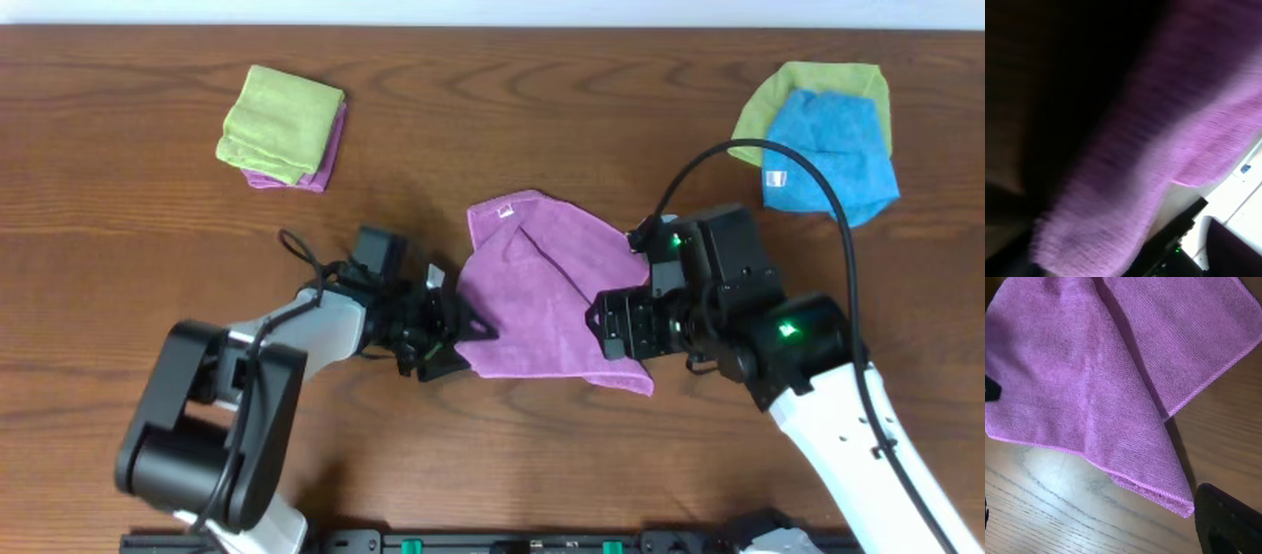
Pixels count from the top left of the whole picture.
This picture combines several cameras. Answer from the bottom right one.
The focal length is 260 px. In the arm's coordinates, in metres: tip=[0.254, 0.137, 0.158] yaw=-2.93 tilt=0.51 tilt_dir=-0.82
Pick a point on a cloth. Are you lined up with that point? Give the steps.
Cloth: pixel (1097, 362)
Spot straight below the gripper: (1132, 448)
Error right in the picture ~ -0.033 m
Error up in the picture ~ 0.080 m
Picture right, in the arm's axes = (cos(yaw), sin(yaw)) = (cos(-2.93), sin(-2.93)) = (-0.978, -0.210)
Picture up, in the arm's axes = (-sin(yaw), cos(yaw)) = (0.210, -0.978)
Move = error right * picture right + error up * picture up = -0.033 * (-0.978, -0.210) + 0.080 * (0.210, -0.978) = (0.049, -0.071) m
Target = tip + move = (0.254, 0.137) + (0.049, -0.071) = (0.303, 0.066) m
Length of the move = sqrt(0.049**2 + (-0.071)**2) = 0.086 m
Lined up (within 0.02 m)? 0.086 >= 0.02, so no
